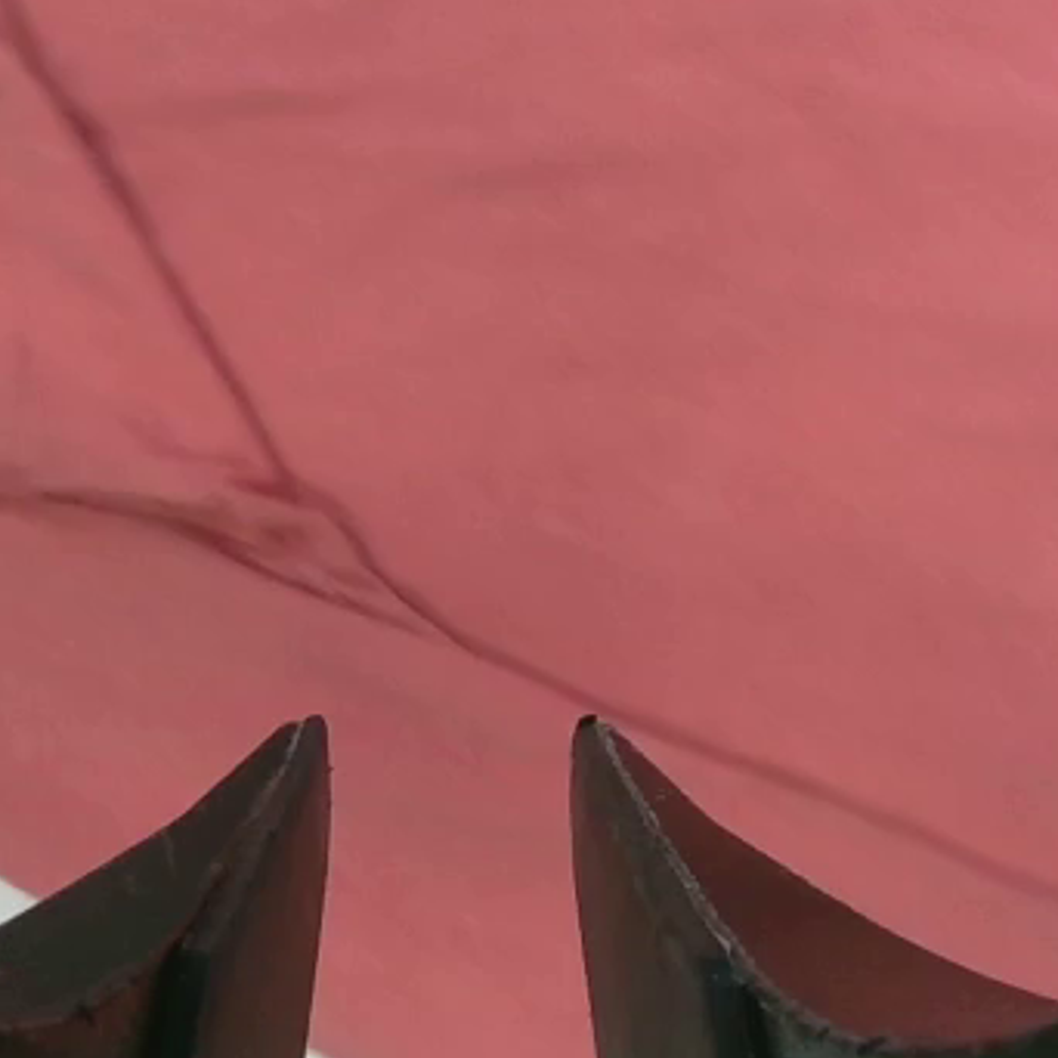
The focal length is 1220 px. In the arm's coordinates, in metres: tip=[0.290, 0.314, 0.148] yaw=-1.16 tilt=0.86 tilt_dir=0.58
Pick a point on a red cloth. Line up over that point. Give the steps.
Red cloth: at (808, 313)
Where the gripper would land: (564, 667)
Gap right in the picture: about 0.054 m
Gap up in the picture: about 0.078 m
Picture right, in the arm's axes = (cos(yaw), sin(yaw)) = (cos(-1.16), sin(-1.16)) = (0.399, -0.917)
Picture up, in the arm's axes = (-sin(yaw), cos(yaw)) = (0.917, 0.399)
Move = gap right * picture right + gap up * picture up = 0.054 * (0.399, -0.917) + 0.078 * (0.917, 0.399) = (0.093, -0.018) m
Goal = tip + move = (0.290, 0.314) + (0.093, -0.018) = (0.383, 0.296) m
Length of the move = sqrt(0.093^2 + (-0.018)^2) = 0.095 m
Already lined up (within 0.02 m)? 0.095 >= 0.02, so no
